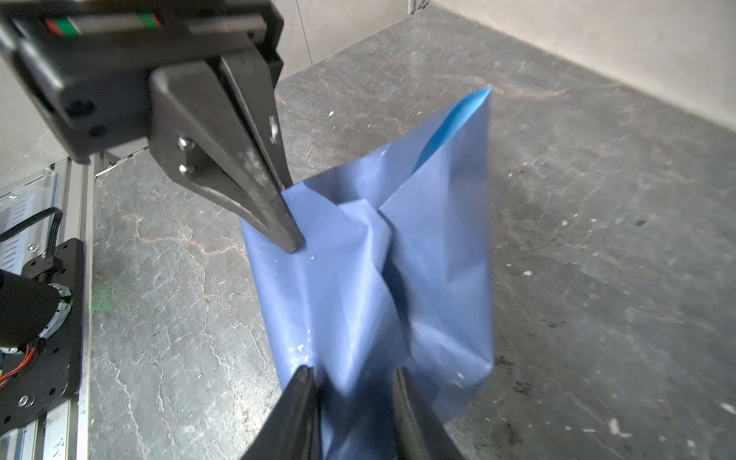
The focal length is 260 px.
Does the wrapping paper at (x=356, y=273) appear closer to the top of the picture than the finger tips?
Yes.
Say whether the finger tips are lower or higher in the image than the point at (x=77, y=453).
Higher.
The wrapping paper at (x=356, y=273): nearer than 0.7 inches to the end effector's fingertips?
No.
